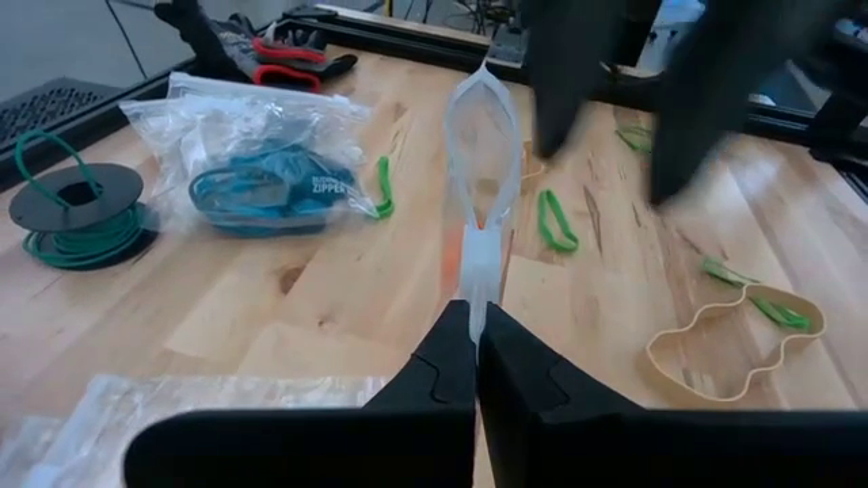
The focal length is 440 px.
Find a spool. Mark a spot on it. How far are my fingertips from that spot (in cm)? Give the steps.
Where the fingertips would meet: at (478, 324), depth ≈ 11.0 cm
Spool: at (64, 214), depth ≈ 25.6 cm
Ahead = object depth - fingertip depth = 25.6 - 11.0 = 14.6 cm
Right of the fingertips ≈ -23.1 cm
Down from the fingertips ≈ -3.9 cm
Distance = sqrt(ahead^2 + right^2 + down^2) = sqrt(14.6^2 + (-23.1)^2 + (-3.9)^2) = 27.6 cm
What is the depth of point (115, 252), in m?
0.276
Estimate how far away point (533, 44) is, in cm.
10.7
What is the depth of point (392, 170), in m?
0.400
